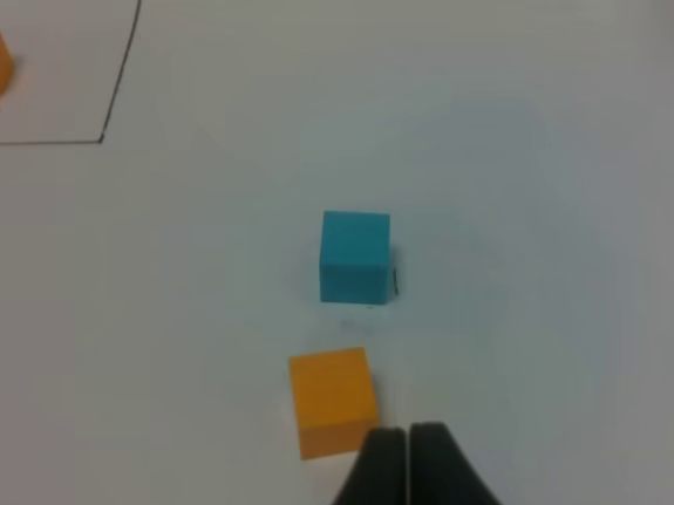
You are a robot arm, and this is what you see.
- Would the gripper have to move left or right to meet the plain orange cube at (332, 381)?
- left
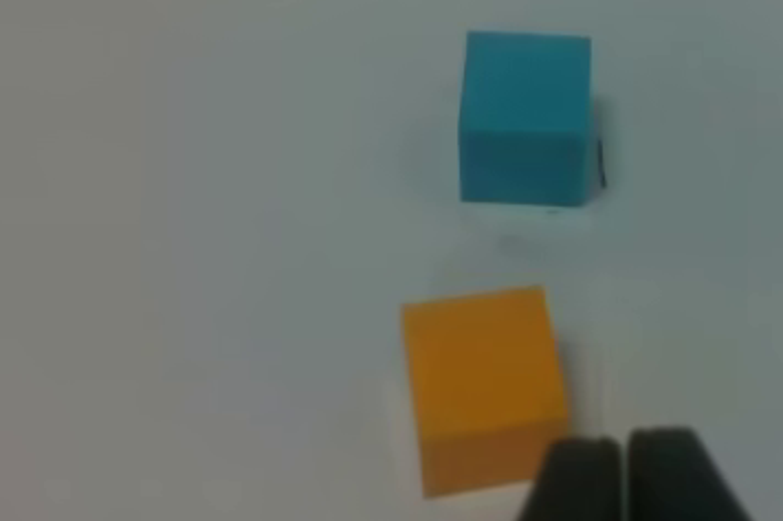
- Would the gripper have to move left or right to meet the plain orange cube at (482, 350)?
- left
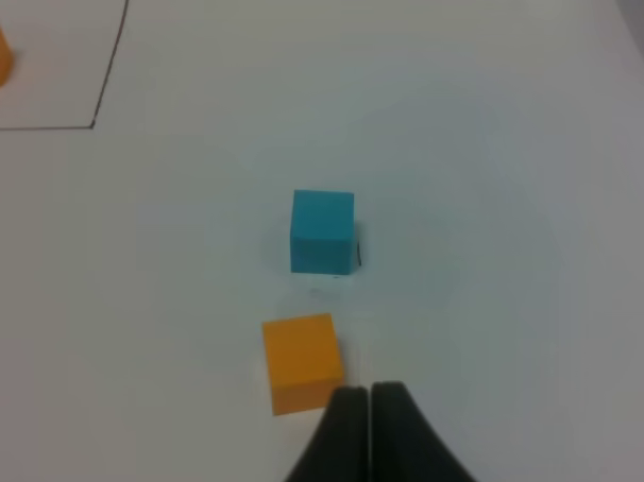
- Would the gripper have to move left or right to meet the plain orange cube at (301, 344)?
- left
